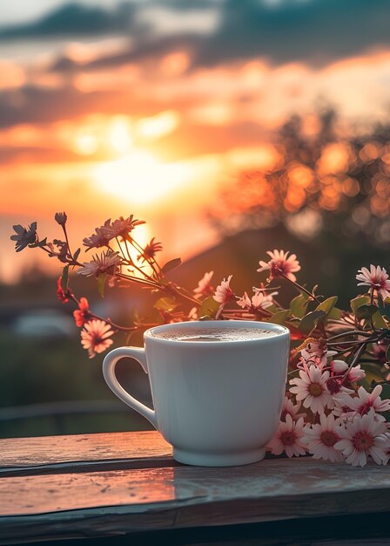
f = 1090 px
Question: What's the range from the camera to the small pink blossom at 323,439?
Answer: The small pink blossom at 323,439 sits about 635 mm away.

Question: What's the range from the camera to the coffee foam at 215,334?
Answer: The coffee foam at 215,334 sits about 654 mm away.

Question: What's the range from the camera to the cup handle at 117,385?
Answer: The cup handle at 117,385 sits about 664 mm away.

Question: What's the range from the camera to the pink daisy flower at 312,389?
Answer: The pink daisy flower at 312,389 sits about 646 mm away.

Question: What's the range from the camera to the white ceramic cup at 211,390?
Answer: The white ceramic cup at 211,390 sits about 600 mm away.

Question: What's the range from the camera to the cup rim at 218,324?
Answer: The cup rim at 218,324 sits about 672 mm away.

